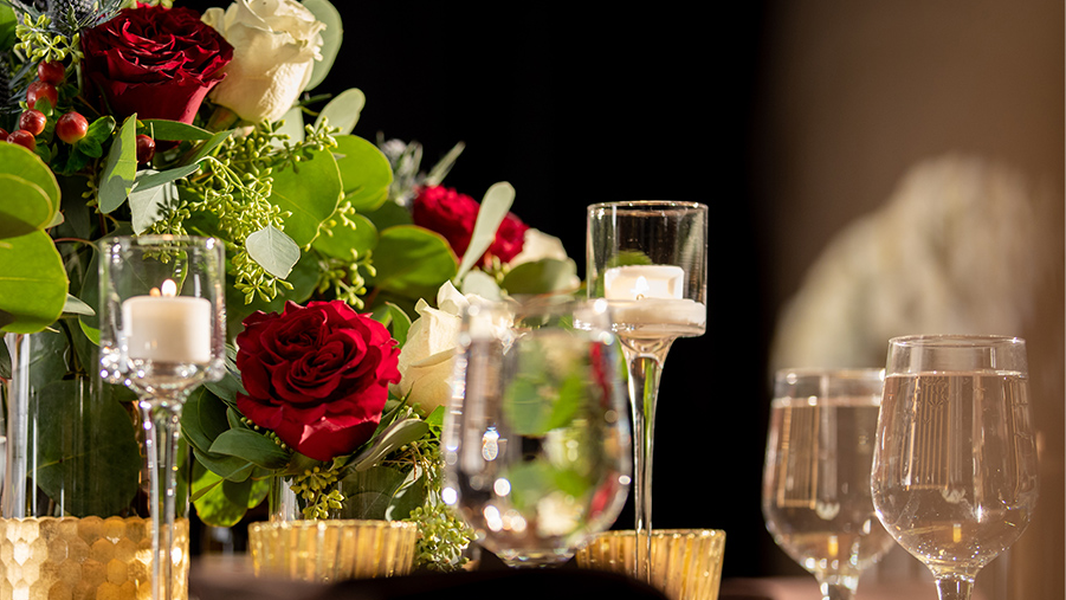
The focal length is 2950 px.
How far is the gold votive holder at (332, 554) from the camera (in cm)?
168.8
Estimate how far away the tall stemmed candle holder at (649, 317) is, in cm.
175.4
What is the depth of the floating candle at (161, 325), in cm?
159.8
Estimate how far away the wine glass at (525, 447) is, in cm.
151.8
